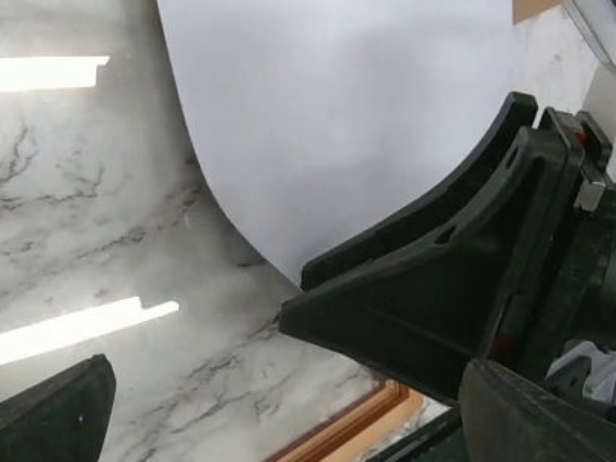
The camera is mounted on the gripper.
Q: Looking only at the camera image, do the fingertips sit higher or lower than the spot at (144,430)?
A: higher
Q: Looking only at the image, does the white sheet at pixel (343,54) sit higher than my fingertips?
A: yes
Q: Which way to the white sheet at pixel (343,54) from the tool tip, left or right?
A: right
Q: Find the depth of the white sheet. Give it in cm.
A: 32.4
